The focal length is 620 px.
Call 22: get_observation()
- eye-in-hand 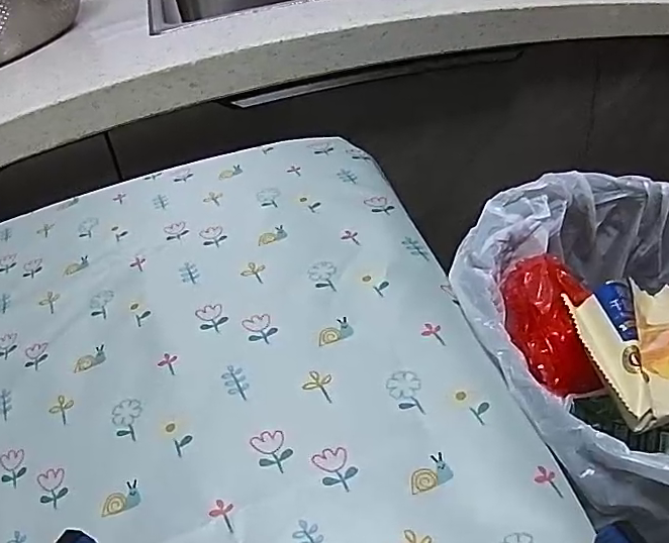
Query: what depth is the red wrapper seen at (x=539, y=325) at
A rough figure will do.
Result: 32 cm
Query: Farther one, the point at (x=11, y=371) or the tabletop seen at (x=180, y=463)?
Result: The point at (x=11, y=371)
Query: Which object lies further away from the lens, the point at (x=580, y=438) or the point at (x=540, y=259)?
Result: The point at (x=540, y=259)
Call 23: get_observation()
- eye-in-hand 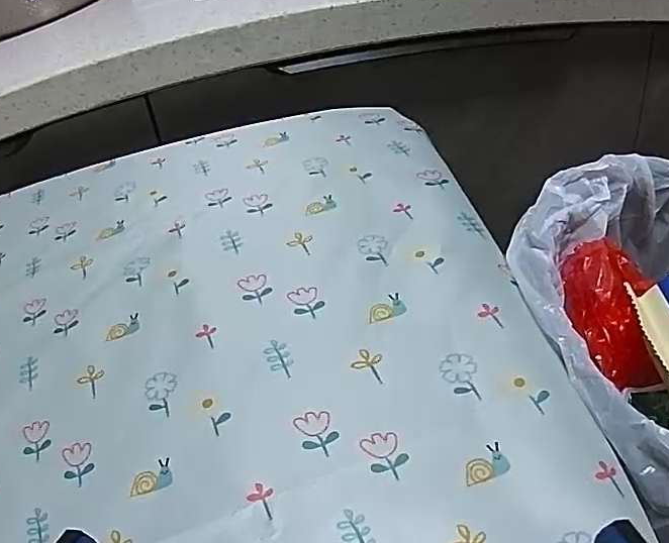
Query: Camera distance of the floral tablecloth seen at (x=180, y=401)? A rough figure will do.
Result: 27 cm
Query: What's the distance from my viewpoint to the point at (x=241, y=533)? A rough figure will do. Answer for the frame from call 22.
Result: 24 cm
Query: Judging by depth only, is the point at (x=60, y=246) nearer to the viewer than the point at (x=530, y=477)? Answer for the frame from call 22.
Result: No
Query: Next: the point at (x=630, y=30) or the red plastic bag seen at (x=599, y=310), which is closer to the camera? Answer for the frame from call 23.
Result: The red plastic bag seen at (x=599, y=310)
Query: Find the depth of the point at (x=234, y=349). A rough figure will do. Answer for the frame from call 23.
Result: 29 cm
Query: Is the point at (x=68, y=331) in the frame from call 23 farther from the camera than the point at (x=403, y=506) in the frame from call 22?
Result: Yes
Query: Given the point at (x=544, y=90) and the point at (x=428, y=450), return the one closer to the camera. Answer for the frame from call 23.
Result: The point at (x=428, y=450)
